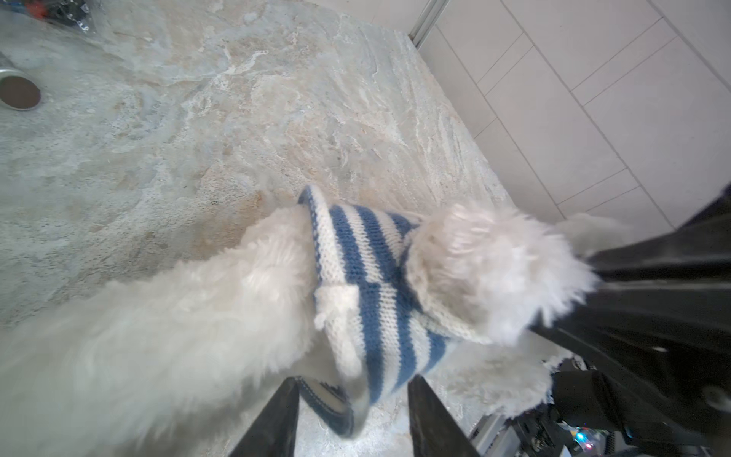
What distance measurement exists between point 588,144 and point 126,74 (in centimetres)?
74.2

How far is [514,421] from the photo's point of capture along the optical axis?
314mm

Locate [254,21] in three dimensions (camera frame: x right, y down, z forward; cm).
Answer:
(-15.4, -32.3, 39.9)

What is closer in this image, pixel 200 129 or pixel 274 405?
pixel 274 405

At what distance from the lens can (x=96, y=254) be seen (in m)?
0.196

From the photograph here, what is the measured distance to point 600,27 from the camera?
0.462 m

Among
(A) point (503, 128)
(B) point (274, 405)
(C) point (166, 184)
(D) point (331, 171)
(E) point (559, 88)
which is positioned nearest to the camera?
(B) point (274, 405)

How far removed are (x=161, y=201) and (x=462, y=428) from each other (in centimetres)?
38.1

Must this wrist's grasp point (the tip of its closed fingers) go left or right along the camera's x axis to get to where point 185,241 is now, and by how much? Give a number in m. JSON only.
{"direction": "left", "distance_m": 0.148}

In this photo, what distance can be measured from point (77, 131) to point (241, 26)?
27.1cm

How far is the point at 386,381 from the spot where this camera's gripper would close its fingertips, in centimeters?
1.4

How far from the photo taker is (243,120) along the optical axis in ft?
1.025

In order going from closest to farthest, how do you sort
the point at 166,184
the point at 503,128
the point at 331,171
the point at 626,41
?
the point at 166,184 → the point at 331,171 → the point at 626,41 → the point at 503,128

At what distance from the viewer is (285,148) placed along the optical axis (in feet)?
1.068

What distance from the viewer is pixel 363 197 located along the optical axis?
0.356m

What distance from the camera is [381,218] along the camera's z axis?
0.116m

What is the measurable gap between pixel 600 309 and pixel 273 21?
0.541 m

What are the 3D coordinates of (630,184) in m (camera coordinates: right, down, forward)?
(0.517, -0.102, 0.475)

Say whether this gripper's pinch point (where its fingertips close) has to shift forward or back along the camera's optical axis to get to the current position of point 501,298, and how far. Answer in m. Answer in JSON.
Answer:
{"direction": "back", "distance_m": 0.018}

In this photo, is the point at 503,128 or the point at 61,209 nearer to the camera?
the point at 61,209

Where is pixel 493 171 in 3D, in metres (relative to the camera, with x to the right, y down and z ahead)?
(0.325, -0.153, 0.589)

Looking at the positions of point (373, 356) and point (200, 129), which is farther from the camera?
point (200, 129)

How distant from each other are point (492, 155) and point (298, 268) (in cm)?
69.4

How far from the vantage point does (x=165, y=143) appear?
0.255 meters

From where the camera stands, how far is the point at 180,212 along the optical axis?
0.236m

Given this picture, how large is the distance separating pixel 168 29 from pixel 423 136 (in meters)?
0.413

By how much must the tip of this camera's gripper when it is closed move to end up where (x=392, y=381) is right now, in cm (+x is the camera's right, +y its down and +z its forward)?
(1.6, -0.2, 0.3)
